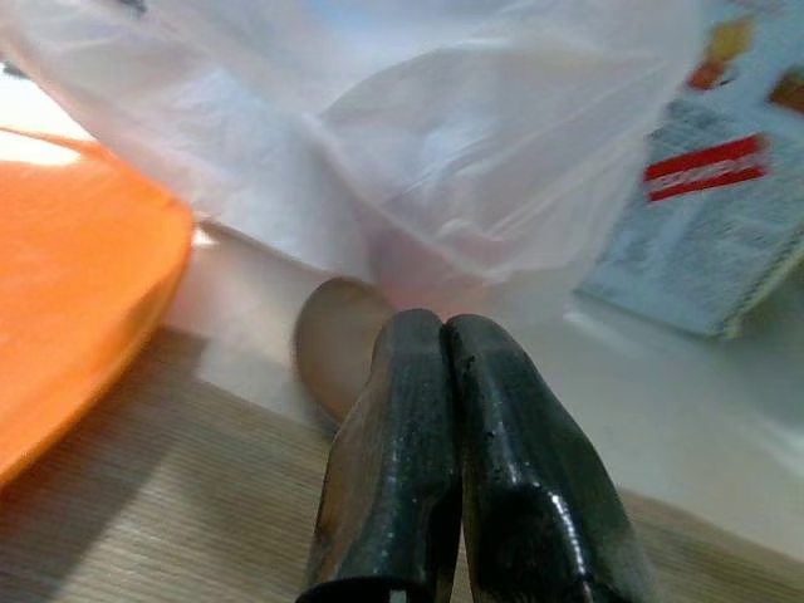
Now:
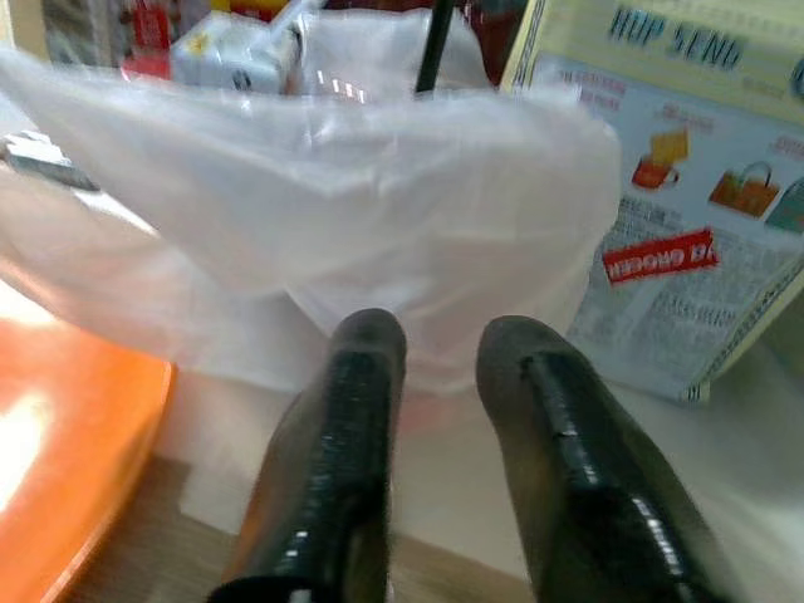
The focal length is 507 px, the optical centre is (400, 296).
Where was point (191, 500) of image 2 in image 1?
[208, 369]
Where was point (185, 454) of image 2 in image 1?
[200, 329]
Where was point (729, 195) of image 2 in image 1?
[789, 94]
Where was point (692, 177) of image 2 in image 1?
[751, 75]
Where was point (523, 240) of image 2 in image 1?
[601, 75]
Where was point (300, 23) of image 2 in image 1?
out of view
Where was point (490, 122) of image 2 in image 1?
out of view
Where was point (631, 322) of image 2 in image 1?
[665, 245]
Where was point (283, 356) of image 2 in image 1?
[318, 211]
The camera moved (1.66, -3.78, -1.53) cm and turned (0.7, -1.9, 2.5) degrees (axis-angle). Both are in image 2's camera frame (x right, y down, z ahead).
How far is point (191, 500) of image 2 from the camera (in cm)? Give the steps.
Match in image 1: (208, 369)
Lens distortion: small
Without the rotation = (208, 369) rotated by (-0.7, 1.9, -2.5) degrees = (230, 382)
Disparity in y = 382 − 500 = -118 px
Pixels from centre = 382 − 296 = 86 px
Depth = (focal length × move down − pixels from centre × move ahead) / disparity = (507 × (-3.78) − 86 × (-1.53)) / (-118) = (-1916.46 − (-131.58)) / (-118) = -1784.88 / (-118) = 15.1 cm
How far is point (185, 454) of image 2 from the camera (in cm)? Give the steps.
Match in image 1: (200, 329)
Lens distortion: small
Without the rotation = (200, 329) rotated by (-0.7, 1.9, -2.5) degrees = (221, 343)
Disparity in y = 343 − 454 = -111 px
Pixels from centre = 343 − 296 = 47 px
Depth = (focal length × move down − pixels from centre × move ahead) / disparity = (507 × (-3.78) − 47 × (-1.53)) / (-111) = (-1916.46 − (-71.91)) / (-111) = -1844.55 / (-111) = 16.6 cm
